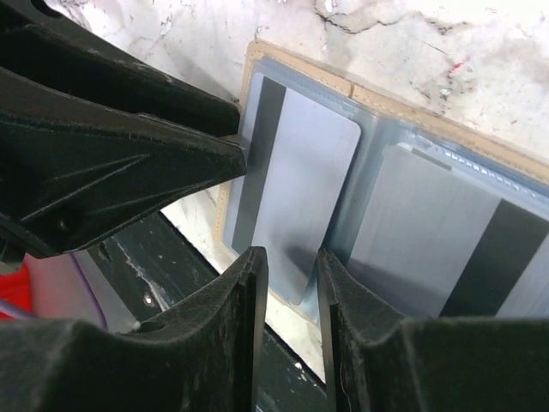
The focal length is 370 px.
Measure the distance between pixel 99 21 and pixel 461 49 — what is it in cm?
24.1

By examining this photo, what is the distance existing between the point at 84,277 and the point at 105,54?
334 millimetres

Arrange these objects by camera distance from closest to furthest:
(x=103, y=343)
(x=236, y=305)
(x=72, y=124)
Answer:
1. (x=103, y=343)
2. (x=236, y=305)
3. (x=72, y=124)

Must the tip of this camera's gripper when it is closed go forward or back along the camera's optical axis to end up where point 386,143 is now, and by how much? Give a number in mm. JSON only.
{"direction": "back", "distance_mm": 29}

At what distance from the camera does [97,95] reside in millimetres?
149

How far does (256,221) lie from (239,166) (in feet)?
0.117

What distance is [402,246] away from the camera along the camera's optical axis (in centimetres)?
12.2

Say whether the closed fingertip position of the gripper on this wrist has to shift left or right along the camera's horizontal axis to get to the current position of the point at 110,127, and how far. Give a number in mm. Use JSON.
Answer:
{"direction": "left", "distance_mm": 59}

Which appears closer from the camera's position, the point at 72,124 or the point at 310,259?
the point at 72,124

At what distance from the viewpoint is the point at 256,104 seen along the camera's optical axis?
159 millimetres

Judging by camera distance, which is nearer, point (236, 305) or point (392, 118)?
point (236, 305)

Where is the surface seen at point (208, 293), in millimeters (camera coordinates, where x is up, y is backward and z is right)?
(-23, -97, -17)

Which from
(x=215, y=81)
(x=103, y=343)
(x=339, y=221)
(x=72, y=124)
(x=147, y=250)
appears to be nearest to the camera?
(x=103, y=343)

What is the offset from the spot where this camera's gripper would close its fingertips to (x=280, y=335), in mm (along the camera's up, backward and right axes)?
(-48, -45, -4)

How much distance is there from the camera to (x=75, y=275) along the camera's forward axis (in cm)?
44.6

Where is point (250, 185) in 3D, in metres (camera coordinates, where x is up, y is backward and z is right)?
(0.009, -0.174, -0.011)

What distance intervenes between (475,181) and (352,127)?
0.146 feet

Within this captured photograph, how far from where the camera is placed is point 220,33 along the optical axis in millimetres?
171

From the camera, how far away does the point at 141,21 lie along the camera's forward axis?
21.6cm

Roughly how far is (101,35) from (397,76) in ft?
0.727

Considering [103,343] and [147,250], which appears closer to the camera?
[103,343]

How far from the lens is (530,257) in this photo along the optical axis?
0.311 ft

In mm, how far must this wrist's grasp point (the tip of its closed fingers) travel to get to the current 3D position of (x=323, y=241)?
14

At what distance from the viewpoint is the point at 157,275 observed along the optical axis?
0.929 feet

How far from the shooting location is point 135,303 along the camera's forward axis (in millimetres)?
323

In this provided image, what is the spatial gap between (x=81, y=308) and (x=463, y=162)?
0.483m

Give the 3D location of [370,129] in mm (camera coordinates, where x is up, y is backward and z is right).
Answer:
(26, -124, 32)
